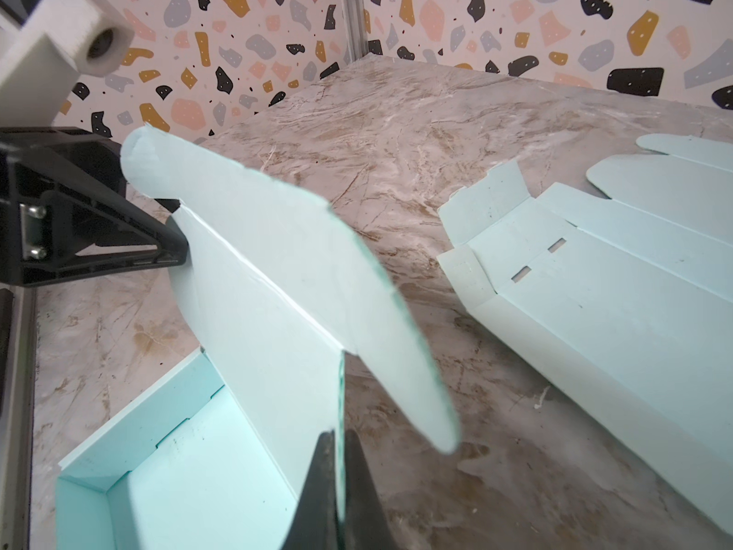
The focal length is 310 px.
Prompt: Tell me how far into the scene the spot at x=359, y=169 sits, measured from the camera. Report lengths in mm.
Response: Approximately 401 millimeters

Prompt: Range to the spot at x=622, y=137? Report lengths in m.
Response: Approximately 0.361 meters

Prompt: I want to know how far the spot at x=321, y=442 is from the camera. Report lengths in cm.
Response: Approximately 8.5 centimeters

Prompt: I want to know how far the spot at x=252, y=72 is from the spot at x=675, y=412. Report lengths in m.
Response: Approximately 0.742 meters

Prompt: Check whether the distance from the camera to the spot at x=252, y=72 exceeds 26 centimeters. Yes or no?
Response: Yes

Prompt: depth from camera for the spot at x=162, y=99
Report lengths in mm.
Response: Approximately 530 millimeters

